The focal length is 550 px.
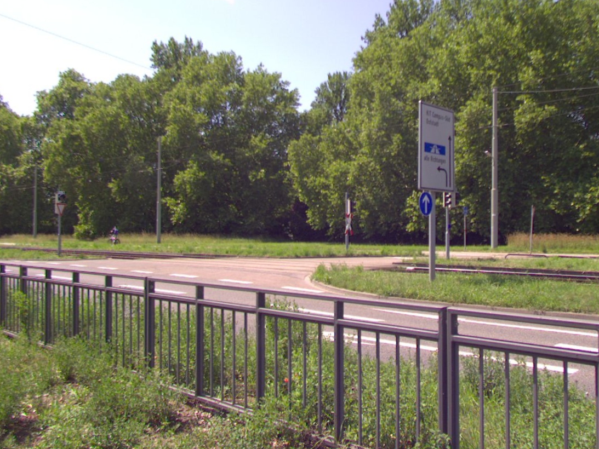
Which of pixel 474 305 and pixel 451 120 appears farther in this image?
pixel 451 120

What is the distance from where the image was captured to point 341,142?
53.9 m

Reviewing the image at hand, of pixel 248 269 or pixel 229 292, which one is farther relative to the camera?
pixel 248 269

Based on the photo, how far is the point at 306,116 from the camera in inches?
2860

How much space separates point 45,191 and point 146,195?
24932mm

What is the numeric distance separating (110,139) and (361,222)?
34.2 m

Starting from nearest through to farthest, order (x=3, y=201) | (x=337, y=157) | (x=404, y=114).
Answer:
(x=404, y=114)
(x=337, y=157)
(x=3, y=201)

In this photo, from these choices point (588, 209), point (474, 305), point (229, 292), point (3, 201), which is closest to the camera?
point (474, 305)

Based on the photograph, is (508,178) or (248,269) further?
(508,178)

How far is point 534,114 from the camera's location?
38589 mm

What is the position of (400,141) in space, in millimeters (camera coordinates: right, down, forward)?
(8602, -6836, 45718)

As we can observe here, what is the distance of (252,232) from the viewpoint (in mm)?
72466

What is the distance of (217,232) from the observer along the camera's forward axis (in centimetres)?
6431

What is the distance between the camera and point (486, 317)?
34.0 ft

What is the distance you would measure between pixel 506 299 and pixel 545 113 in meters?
31.5

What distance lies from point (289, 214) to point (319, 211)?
55.4 feet

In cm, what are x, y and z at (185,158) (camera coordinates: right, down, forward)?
(-1340, -763, 6585)

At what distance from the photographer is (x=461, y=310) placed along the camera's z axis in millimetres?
11401

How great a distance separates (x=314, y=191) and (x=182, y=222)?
1772 centimetres

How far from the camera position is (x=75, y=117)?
247 feet

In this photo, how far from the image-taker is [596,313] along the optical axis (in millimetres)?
9621

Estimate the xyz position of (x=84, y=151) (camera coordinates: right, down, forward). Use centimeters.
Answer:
(-2613, -869, 6860)

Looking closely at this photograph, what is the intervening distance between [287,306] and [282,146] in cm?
5563
